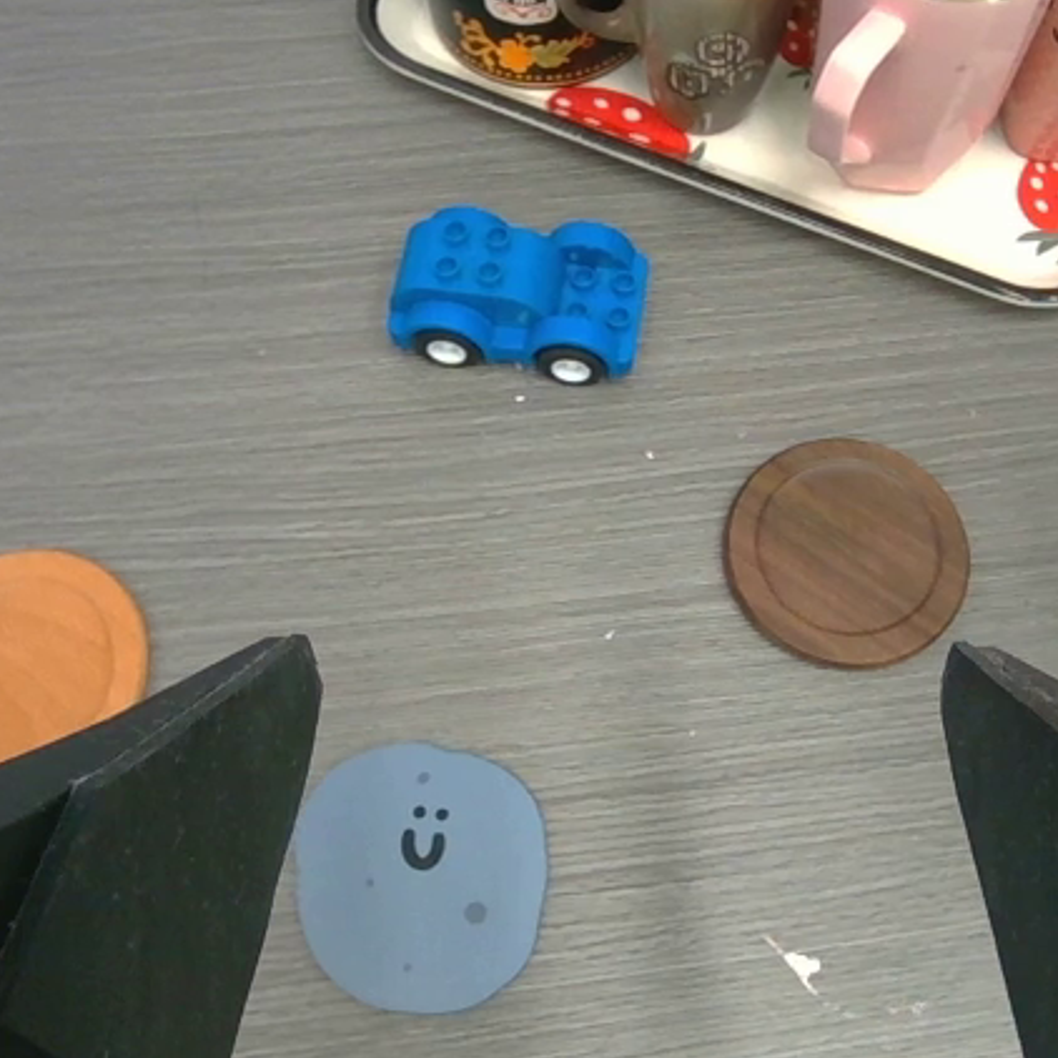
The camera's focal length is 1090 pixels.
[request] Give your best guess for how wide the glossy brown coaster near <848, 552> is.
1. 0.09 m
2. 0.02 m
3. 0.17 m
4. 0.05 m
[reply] 1
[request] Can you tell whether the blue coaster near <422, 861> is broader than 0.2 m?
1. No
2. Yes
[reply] 1
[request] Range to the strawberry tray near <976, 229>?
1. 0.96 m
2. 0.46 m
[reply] 2
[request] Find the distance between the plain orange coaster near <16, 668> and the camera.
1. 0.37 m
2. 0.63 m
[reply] 1
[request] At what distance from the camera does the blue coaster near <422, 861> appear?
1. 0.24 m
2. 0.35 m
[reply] 2
